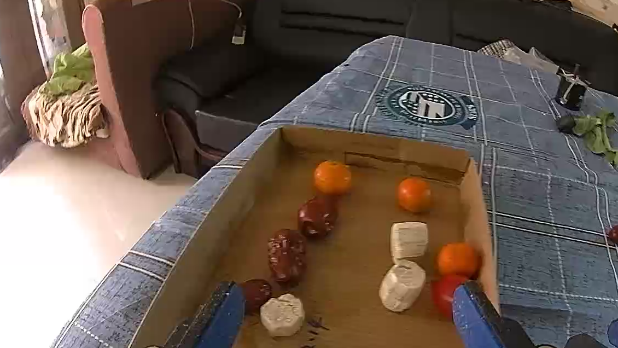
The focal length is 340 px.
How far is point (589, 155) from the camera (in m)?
0.408
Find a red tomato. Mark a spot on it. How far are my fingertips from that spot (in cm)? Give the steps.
Where the fingertips would meet: at (348, 282), depth ≈ 13.1 cm
Red tomato: at (443, 287), depth ≈ 21.8 cm
Forward = object depth - fingertip depth = 21.8 - 13.1 = 8.7 cm
Right of the fingertips ≈ 6.5 cm
Down from the fingertips ≈ 2.9 cm
Distance = sqrt(forward^2 + right^2 + down^2) = sqrt(8.7^2 + 6.5^2 + 2.9^2) = 11.2 cm
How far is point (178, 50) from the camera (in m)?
1.291
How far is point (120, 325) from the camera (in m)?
0.194
